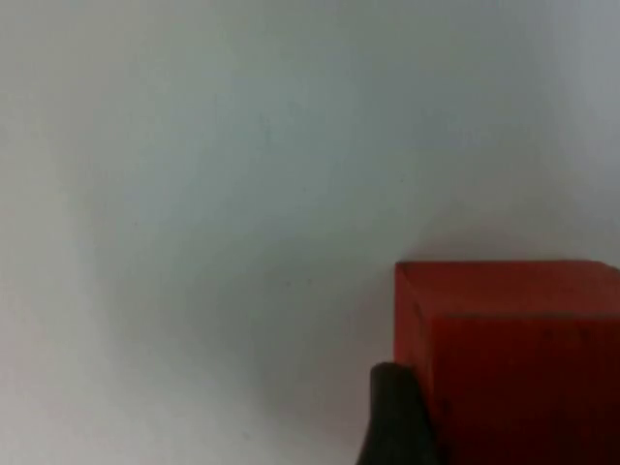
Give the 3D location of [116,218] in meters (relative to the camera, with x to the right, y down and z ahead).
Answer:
(-0.046, -0.007, 0.141)

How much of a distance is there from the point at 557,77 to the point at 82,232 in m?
0.115

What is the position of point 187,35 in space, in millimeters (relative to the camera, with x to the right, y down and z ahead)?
(-28, -49, 135)

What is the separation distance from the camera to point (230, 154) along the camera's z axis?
13.9 centimetres

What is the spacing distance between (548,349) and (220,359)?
0.078 meters

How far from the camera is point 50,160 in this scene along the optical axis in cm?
14.0

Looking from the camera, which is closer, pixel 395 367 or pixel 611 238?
pixel 395 367

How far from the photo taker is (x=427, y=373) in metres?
0.099

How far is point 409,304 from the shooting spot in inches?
4.66

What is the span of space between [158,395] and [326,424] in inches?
1.66

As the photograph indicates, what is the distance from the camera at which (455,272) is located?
13.1 centimetres

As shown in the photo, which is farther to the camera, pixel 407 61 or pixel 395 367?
pixel 407 61

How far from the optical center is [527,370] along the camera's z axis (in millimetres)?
97

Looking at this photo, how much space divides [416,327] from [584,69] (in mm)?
73

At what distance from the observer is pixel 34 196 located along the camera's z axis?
0.141m

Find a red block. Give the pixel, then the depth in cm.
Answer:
[513, 358], 9.7 cm

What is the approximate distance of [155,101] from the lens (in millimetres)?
138
